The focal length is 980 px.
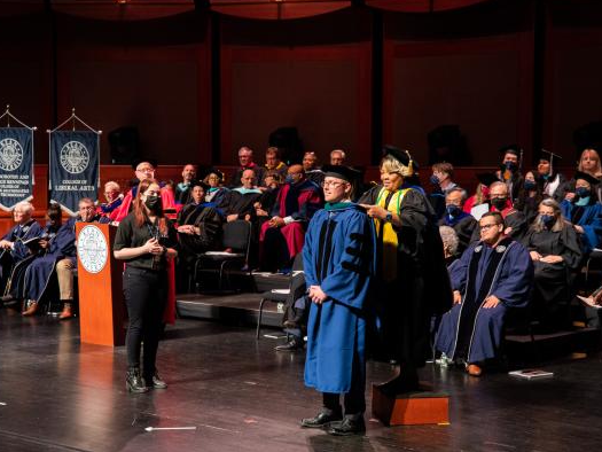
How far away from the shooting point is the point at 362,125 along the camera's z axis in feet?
49.9

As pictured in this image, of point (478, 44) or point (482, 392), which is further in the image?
point (478, 44)

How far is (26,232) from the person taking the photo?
1084 cm

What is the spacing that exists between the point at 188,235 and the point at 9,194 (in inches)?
116

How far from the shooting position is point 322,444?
538 cm

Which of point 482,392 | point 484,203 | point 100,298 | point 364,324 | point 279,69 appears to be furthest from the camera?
point 279,69

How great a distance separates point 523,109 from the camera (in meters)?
13.8

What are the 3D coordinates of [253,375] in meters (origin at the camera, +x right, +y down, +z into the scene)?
(-0.35, 1.11, 7.26)

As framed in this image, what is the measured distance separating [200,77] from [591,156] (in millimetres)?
7472

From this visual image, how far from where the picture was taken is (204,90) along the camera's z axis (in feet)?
52.1

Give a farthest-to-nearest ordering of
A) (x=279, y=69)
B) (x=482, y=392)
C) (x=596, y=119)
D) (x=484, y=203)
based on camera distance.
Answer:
(x=279, y=69), (x=596, y=119), (x=484, y=203), (x=482, y=392)

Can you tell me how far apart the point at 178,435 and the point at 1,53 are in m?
11.7

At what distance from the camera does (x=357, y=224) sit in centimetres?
557

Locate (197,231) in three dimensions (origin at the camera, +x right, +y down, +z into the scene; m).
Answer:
(-1.17, 0.06, 11.10)

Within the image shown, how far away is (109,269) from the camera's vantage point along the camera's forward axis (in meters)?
8.43

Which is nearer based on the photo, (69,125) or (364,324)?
(364,324)

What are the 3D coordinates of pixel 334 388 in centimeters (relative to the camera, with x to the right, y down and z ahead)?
(18, 90, 547)

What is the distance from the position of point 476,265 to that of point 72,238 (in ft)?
14.9

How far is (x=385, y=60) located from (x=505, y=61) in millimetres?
1911

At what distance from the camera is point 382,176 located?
610cm

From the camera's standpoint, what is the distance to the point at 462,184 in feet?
43.0

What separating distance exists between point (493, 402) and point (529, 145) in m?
7.74

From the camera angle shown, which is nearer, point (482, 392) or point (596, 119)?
point (482, 392)
